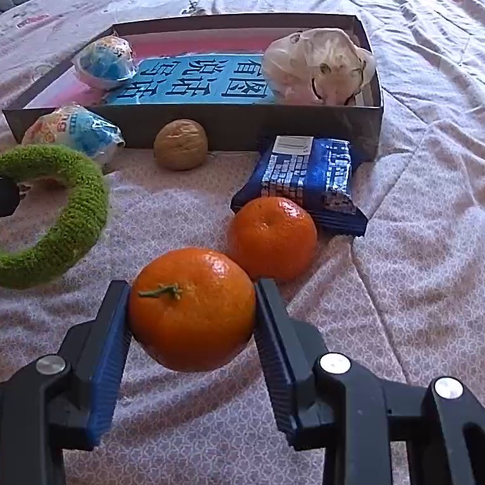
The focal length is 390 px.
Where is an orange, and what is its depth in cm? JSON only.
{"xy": [192, 297], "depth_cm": 10.2}
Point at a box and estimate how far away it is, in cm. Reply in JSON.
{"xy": [231, 126], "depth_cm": 24.7}
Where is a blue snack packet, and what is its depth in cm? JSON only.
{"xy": [308, 172], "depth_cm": 19.2}
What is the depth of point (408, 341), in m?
0.135
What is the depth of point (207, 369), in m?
0.104
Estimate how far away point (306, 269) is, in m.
0.165
